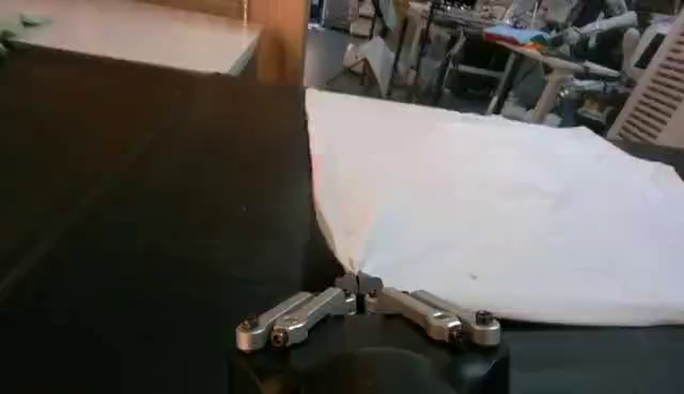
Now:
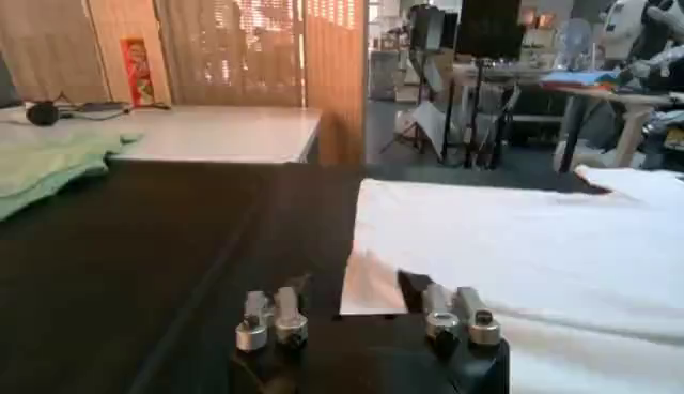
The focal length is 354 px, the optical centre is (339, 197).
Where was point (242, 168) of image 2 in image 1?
[167, 72]
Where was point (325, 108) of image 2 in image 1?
[266, 24]
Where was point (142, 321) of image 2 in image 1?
[53, 196]
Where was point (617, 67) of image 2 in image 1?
[553, 31]
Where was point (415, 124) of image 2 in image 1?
[364, 60]
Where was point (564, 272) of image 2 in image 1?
[440, 189]
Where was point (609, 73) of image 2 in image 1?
[544, 34]
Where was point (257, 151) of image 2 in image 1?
[185, 57]
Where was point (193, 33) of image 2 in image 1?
out of view
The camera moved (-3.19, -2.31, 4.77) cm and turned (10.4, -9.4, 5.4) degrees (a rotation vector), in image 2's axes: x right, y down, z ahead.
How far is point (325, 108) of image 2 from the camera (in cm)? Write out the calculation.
Same point in image 1: (266, 24)
Lens distortion: small
With the camera's turn undone = (266, 24) rotated by (-10.4, 9.4, -5.4) degrees = (316, 105)
Disparity in x = 316 - 325 = -9 px, too small to triangulate
Estimated depth ≈ 119.0 cm
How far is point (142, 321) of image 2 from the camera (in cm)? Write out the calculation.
Same point in image 1: (53, 196)
Lens distortion: small
With the camera's turn undone = (53, 196) rotated by (-10.4, 9.4, -5.4) degrees = (138, 280)
Disparity in y = 280 - 321 = -41 px
Pixels from centre = 280 - 197 = 83 px
Depth = (focal length × move down - pixels from centre × move ahead) / disparity = (354 × (-2.31) - 83 × 4.77) / (-41) = (-817.74 - 395.91) / (-41) = -1213.65 / (-41) = 29.6 cm
